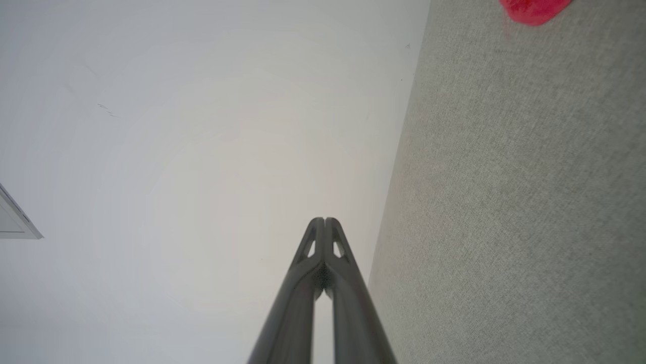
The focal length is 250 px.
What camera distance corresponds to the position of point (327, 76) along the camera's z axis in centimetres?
53.5

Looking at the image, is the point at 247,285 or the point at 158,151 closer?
the point at 158,151

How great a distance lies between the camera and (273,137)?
603mm

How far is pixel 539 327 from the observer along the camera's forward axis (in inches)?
5.18

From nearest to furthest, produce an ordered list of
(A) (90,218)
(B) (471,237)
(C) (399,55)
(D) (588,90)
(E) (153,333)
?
(D) (588,90)
(B) (471,237)
(C) (399,55)
(A) (90,218)
(E) (153,333)

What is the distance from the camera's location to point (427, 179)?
262 mm

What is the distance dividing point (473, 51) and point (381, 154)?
448 mm

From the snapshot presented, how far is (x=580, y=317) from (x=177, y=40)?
26.15 inches

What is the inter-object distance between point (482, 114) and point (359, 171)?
1.497 ft

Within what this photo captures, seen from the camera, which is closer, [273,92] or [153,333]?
[273,92]

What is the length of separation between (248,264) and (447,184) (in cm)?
64.0

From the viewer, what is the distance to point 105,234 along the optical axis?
2.169ft

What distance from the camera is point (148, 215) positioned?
669mm

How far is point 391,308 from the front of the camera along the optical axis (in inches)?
14.30

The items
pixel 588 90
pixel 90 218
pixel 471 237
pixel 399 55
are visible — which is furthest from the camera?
pixel 90 218

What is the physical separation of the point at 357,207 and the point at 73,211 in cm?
73.6

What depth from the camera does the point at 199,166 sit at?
2.016ft

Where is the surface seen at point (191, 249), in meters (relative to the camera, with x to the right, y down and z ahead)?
(-0.383, 0.196, 0.721)

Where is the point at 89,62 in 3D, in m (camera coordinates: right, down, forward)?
(-0.487, -0.254, 0.493)

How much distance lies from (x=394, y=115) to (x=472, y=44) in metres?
0.40

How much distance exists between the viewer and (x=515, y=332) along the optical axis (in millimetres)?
147

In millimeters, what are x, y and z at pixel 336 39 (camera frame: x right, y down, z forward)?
(30, -290, 495)

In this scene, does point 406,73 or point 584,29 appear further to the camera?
point 406,73
